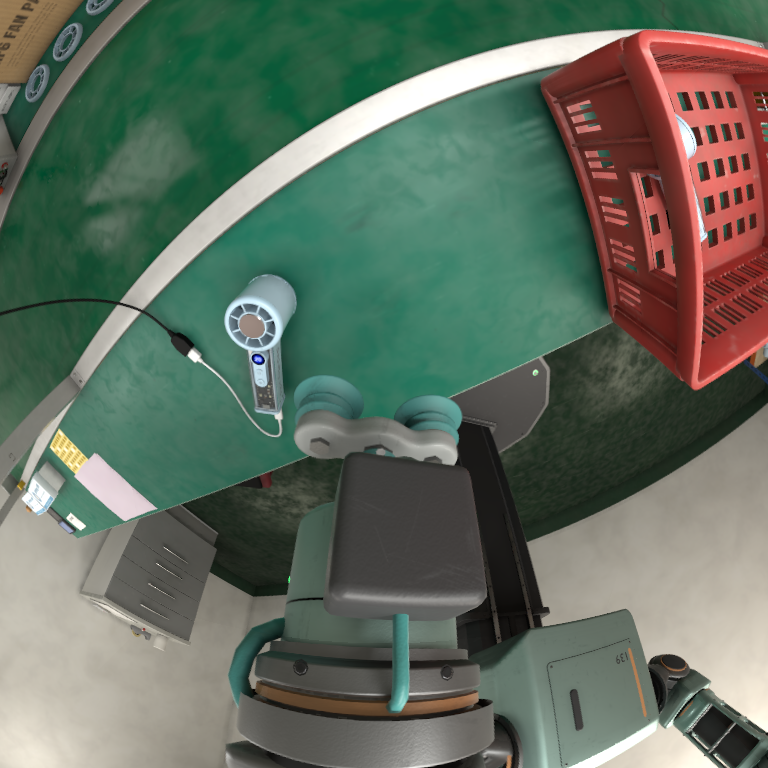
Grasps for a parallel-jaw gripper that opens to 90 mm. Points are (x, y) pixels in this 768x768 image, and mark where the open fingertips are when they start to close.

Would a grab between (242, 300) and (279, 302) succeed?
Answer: No

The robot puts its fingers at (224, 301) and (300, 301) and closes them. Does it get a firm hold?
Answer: Yes

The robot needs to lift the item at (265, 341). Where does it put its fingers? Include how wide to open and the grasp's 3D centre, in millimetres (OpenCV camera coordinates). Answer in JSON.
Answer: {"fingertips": [[233, 287], [290, 338]], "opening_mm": 83, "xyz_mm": [-126, -73, 322]}

